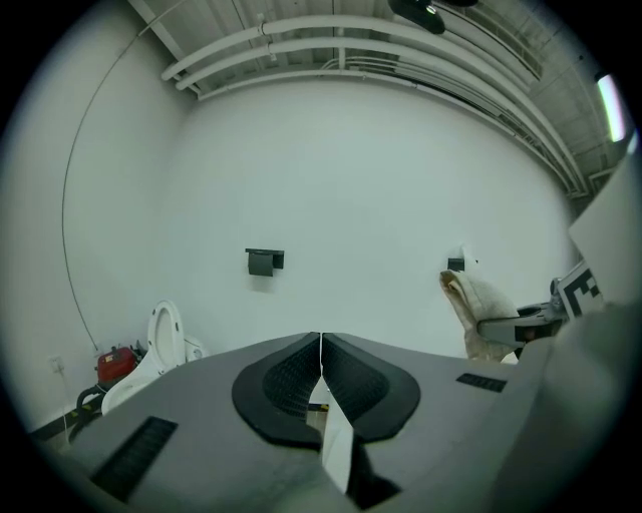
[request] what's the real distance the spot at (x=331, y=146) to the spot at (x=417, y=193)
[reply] 61.2cm
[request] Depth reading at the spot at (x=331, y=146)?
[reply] 82.5cm
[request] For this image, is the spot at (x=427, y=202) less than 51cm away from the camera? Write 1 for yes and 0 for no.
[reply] 0
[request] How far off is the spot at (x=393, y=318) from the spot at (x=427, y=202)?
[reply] 73.9cm
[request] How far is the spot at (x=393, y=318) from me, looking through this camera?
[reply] 79.8cm
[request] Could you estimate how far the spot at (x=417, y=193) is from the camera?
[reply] 80.2cm
